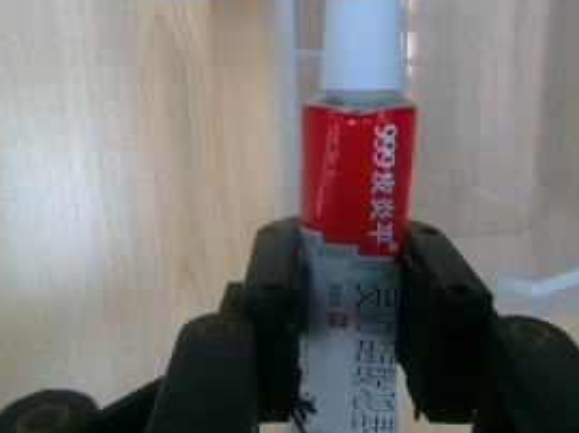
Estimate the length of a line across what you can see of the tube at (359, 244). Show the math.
Real size: about 1.9 cm
Edges: (303, 243), (402, 246)
Size in the image = sqrt((402 - 303)^2 + (246 - 243)^2) = 99 px
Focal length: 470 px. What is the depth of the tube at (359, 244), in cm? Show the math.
Depth = focal length * real size / size in the image = 470 * 1.9 / 99 = 9.0 cm
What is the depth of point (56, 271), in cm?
24.6
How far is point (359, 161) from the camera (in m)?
0.085
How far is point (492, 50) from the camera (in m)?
0.260
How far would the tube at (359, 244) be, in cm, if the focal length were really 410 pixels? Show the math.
Depth = focal length * real size / size in the image = 410 * 1.9 / 99 = 7.9 cm
